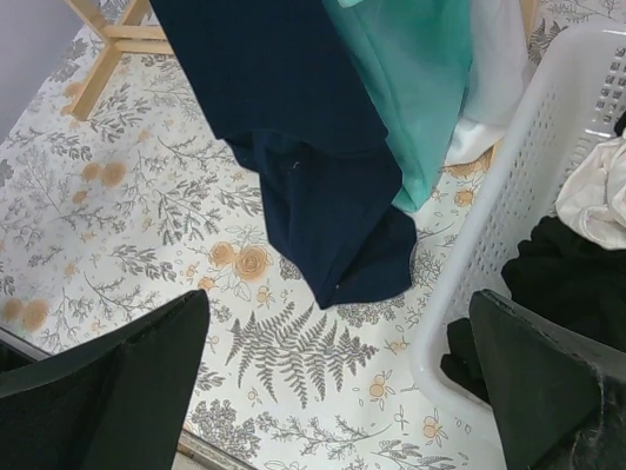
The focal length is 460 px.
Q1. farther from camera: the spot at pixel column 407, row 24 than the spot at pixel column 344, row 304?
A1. No.

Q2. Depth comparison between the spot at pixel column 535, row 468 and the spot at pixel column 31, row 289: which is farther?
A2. The spot at pixel column 31, row 289.

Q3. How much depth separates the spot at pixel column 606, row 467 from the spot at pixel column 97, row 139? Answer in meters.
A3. By about 0.608m.

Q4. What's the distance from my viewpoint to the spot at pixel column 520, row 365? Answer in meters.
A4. Roughly 0.107m from the viewpoint.

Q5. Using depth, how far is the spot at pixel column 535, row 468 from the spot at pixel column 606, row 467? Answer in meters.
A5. About 0.031m, straight-line.

